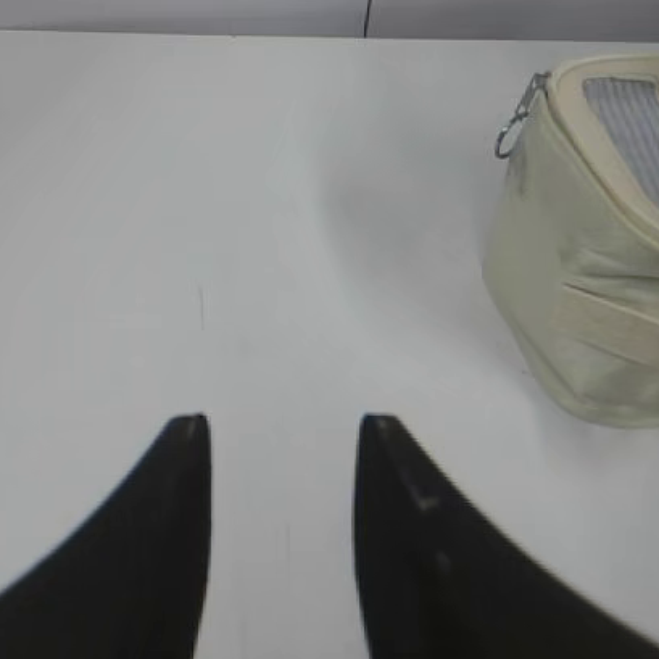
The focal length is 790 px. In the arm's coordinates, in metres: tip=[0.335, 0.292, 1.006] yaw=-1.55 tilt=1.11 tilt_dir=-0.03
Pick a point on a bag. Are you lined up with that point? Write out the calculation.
Bag: pixel (635, 263)
Going straight down, the gripper lands: below the image
Gap right in the image: about 0.142 m
Gap up in the image: about 0.141 m
Image right, in the arm's axes = (cos(yaw), sin(yaw)) = (cos(-1.55), sin(-1.55)) = (0.021, -1.000)
Image up, in the arm's axes = (-sin(yaw), cos(yaw)) = (1.000, 0.021)
Move = gap right * image right + gap up * image up = 0.142 * (0.021, -1.000) + 0.141 * (1.000, 0.021) = (0.144, -0.139) m
Goal = tip + move = (0.335, 0.292) + (0.144, -0.139) = (0.479, 0.153) m
Length of the move = sqrt(0.144^2 + (-0.139)^2) = 0.200 m
Lined up (within 0.02 m)? 0.200 >= 0.02, so no
